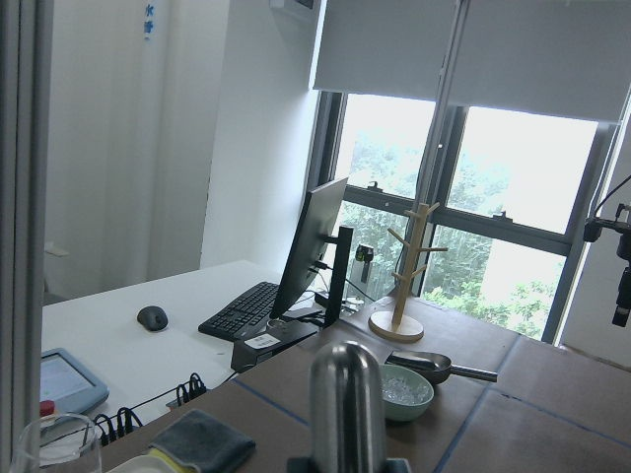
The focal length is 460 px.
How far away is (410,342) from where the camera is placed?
44.62 inches

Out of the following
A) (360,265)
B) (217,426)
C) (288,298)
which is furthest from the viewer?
(360,265)

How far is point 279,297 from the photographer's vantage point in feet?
3.452

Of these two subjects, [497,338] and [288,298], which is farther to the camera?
[497,338]

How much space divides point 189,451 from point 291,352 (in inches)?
14.65

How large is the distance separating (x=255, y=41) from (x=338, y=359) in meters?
2.483

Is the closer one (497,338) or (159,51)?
(497,338)

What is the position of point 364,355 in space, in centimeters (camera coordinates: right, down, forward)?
(1.6, 3.8, 15.2)

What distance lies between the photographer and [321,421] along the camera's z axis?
0.141 metres

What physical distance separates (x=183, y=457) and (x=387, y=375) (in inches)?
16.46

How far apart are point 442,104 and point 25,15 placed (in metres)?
1.232

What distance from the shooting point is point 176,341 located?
1.149 m

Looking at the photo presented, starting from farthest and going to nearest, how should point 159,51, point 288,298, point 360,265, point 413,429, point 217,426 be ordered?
point 159,51
point 360,265
point 288,298
point 413,429
point 217,426

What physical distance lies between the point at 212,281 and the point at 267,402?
80.2cm

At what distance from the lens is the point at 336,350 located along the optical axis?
0.152 metres

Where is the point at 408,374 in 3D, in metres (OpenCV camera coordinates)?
(0.181, 0.265, 0.897)

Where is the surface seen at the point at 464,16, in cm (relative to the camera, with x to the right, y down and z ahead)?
(43.6, -65.4, 134.1)

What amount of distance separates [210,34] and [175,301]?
4.920 ft

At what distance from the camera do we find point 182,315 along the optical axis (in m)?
1.289

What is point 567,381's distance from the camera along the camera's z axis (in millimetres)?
1060

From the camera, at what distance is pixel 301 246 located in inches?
40.99

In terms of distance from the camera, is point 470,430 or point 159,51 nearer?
point 470,430

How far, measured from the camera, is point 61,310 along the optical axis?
1194mm
